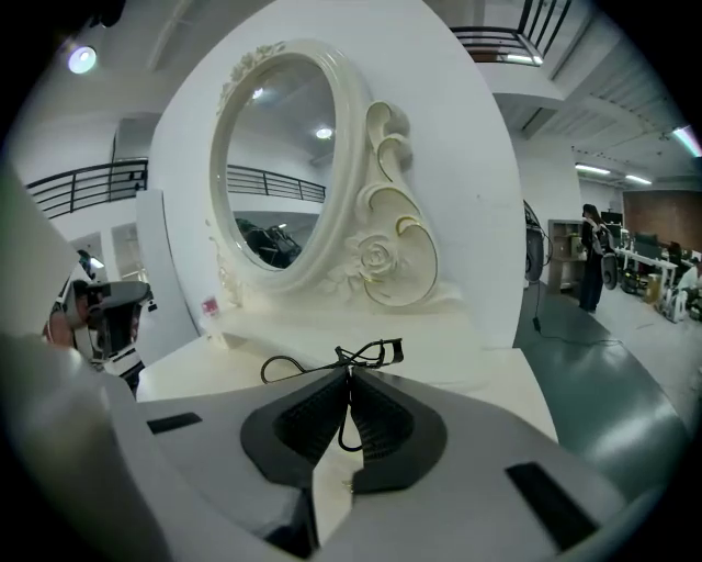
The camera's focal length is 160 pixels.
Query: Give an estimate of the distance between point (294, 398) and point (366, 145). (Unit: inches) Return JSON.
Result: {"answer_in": 11.1}
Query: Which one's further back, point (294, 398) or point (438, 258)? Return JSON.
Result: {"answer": "point (438, 258)"}
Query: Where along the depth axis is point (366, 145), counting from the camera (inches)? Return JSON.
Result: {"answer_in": 7.6}
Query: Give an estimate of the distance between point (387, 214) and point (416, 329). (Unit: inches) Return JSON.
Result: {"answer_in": 6.5}
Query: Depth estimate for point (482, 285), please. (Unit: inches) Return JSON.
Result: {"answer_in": 8.4}
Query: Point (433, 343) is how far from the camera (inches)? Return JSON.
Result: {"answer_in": 7.3}
